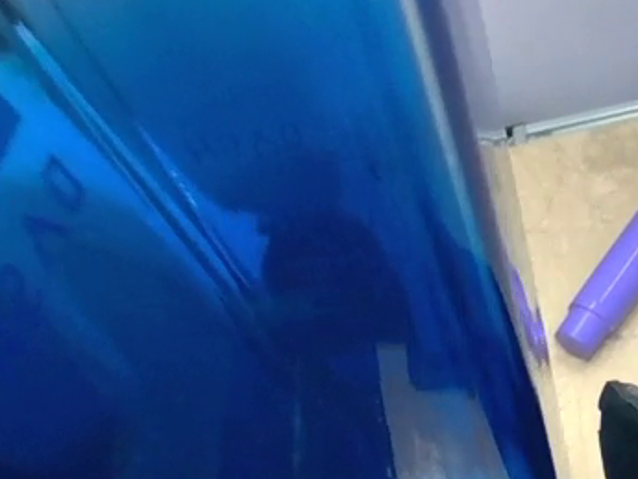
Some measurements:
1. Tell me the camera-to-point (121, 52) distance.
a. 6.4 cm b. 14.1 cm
a
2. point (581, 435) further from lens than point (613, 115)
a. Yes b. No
b
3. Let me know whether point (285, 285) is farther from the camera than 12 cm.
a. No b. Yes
a
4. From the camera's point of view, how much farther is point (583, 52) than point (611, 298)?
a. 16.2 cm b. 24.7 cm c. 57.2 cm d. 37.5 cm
a
